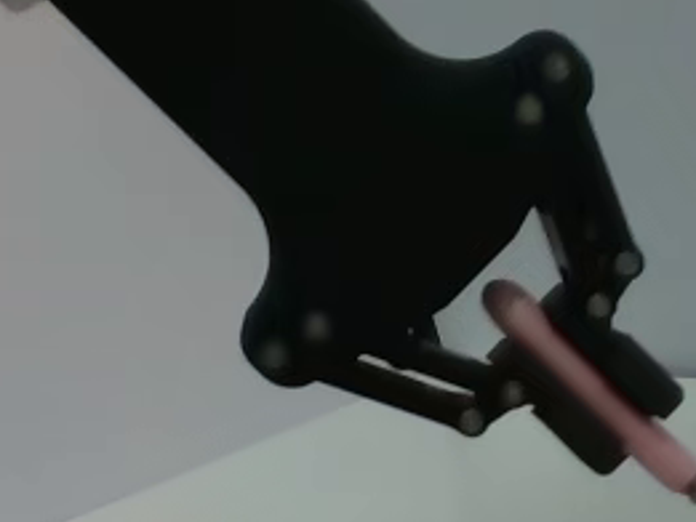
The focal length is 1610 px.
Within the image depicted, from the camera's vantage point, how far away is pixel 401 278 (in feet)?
1.110

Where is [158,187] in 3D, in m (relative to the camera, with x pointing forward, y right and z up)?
(0.950, -0.108, 0.042)

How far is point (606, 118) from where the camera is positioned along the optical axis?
0.837m

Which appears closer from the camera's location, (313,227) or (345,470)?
(313,227)

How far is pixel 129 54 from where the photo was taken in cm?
33.0

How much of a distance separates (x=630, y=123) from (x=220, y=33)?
1.715ft

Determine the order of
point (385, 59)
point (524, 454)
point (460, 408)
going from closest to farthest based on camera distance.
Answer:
1. point (385, 59)
2. point (460, 408)
3. point (524, 454)

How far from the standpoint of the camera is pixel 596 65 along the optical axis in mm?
830

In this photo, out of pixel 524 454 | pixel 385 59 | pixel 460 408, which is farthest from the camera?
pixel 524 454

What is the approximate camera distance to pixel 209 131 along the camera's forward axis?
332 mm

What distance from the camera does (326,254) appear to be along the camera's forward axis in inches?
13.26

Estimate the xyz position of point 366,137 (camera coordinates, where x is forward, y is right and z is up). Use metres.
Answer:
(0.331, 0.004, 0.025)

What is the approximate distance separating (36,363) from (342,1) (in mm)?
624

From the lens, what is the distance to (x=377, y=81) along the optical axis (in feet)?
1.078

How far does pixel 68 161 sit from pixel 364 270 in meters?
0.610

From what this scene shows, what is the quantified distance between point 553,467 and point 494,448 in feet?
0.210

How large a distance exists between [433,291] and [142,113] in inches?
24.63

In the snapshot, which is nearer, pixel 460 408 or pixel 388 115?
pixel 388 115

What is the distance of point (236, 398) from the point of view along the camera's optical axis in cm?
97.1

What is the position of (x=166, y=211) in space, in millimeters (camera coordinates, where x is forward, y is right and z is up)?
(951, -104, 28)

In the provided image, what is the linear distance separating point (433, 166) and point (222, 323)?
64.3 cm

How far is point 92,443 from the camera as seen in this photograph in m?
0.931
